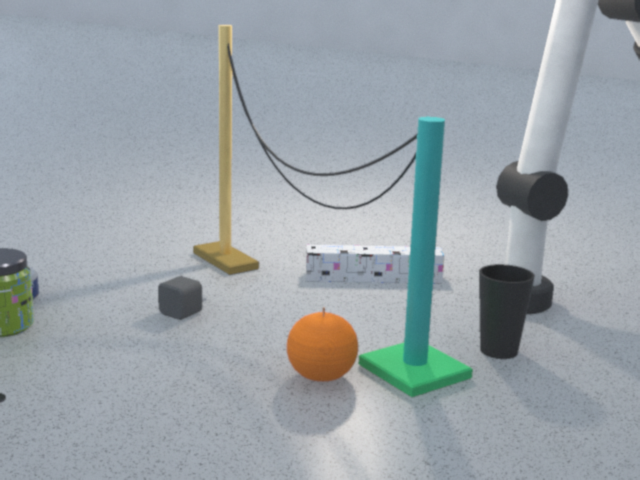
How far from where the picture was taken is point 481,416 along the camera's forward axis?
3.230 feet

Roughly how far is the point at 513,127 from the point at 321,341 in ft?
5.551

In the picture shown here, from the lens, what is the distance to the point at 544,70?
120.1 centimetres

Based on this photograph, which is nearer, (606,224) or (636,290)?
(636,290)

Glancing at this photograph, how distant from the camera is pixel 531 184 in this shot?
1205 mm

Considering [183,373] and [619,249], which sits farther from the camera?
[619,249]

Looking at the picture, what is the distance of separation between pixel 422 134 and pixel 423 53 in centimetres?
315.9

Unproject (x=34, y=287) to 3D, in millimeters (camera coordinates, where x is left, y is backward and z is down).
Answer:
(384, -1247, 64)

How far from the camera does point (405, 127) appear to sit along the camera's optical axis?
2512 mm

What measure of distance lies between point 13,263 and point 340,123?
1523 mm

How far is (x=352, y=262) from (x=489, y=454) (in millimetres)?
488

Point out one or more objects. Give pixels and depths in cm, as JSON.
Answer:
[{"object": "box", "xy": [363, 264], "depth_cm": 135.1}]

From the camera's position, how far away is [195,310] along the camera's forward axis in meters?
1.216

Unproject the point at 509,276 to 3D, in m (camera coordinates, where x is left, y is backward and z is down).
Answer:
(-0.234, -1.143, 0.045)

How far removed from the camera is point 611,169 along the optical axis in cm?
210.9

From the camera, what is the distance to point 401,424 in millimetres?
963

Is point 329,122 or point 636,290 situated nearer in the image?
point 636,290

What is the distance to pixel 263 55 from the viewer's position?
3956 mm
